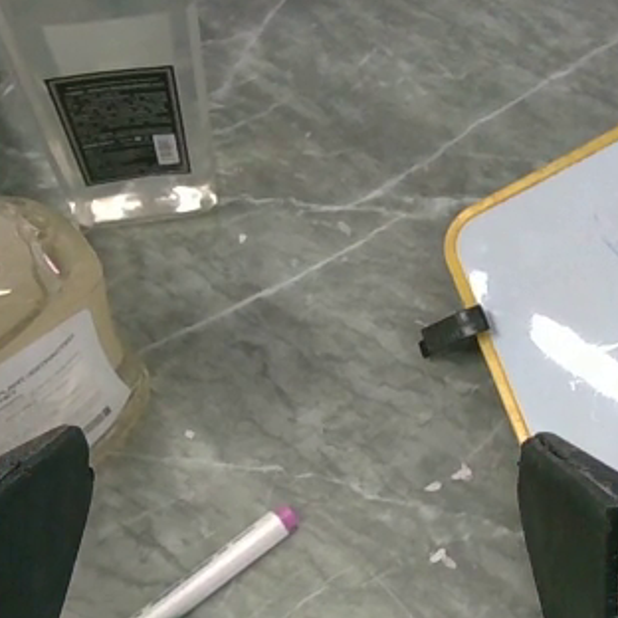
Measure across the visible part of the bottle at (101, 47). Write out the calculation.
Physical size: about 7.2 cm
Opposite edges: (7, 58), (199, 36)
Size in the image = sqrt((199 - 7)^2 + (58 - 36)^2) = 193 px
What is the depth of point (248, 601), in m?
0.345
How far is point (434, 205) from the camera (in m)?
0.427
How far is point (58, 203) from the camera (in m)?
0.411
